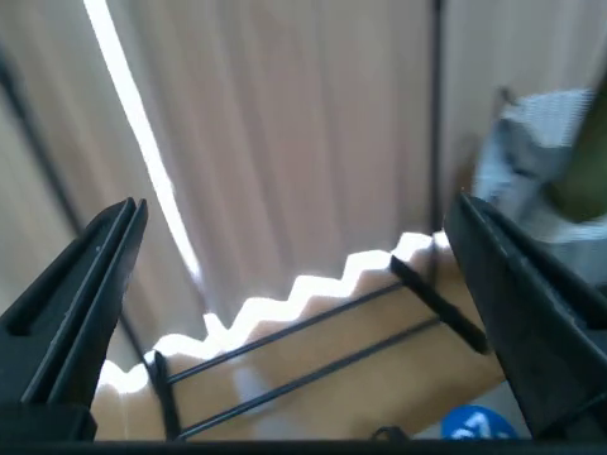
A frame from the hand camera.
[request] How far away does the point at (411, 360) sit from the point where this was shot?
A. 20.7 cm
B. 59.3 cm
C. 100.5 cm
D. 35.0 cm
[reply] C
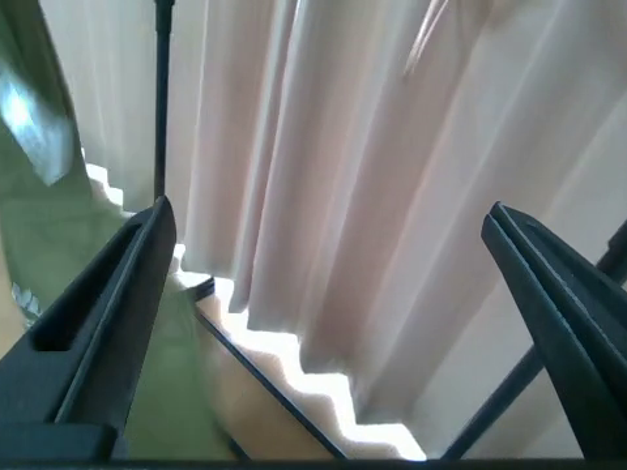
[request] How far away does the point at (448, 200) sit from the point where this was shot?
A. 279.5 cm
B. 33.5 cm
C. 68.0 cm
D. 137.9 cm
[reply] C
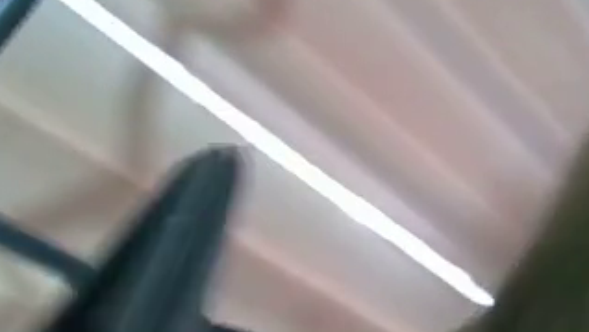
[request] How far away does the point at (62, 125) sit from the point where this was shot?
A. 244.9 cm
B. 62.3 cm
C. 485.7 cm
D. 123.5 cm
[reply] B
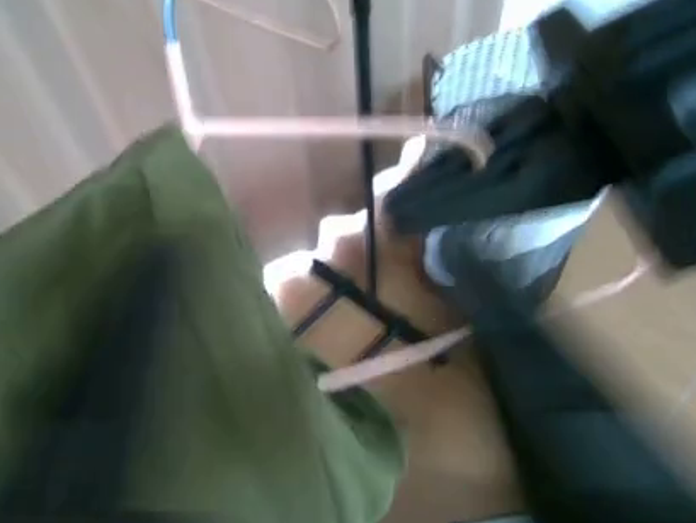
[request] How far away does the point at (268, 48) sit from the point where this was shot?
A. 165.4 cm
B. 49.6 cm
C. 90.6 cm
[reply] C
